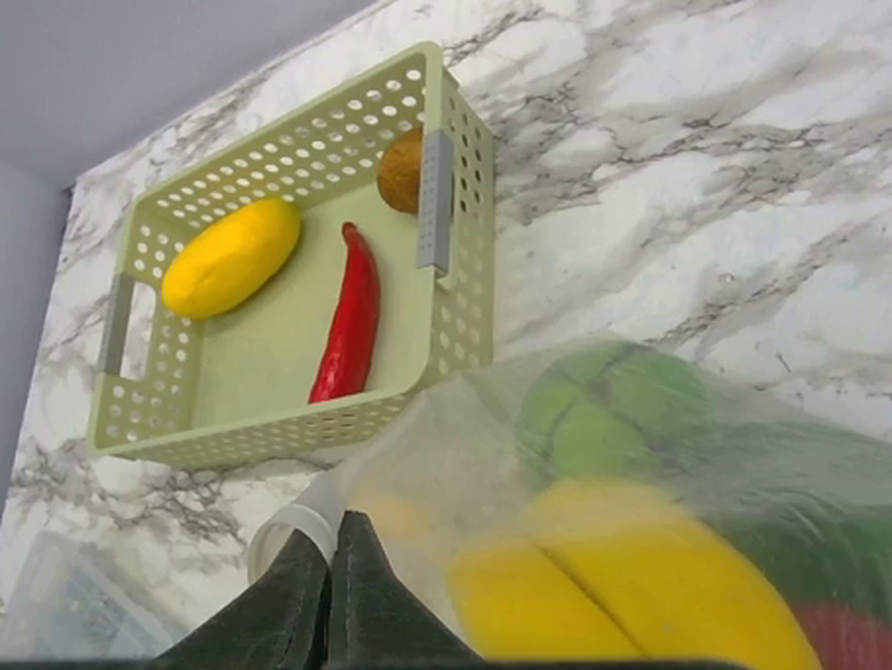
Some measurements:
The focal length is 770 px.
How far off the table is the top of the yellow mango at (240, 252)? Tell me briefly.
Its top is 2.3 inches up.
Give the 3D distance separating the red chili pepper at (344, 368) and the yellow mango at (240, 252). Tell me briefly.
roughly 5.2 inches
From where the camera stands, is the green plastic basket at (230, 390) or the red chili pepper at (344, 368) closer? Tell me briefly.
The red chili pepper.
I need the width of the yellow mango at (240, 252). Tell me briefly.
Somewhere near 2.2 inches.
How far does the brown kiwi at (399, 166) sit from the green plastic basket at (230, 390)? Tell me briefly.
8.4 inches
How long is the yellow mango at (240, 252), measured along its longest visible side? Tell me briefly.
close to 4.6 inches
